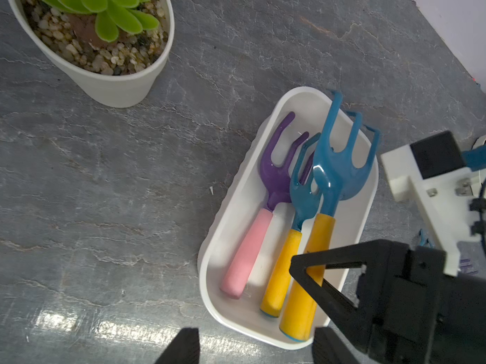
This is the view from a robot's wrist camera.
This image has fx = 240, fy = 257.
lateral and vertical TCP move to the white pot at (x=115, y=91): Left: 10.2 centimetres; up: 8.1 centimetres.
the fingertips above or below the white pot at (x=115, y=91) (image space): Below.
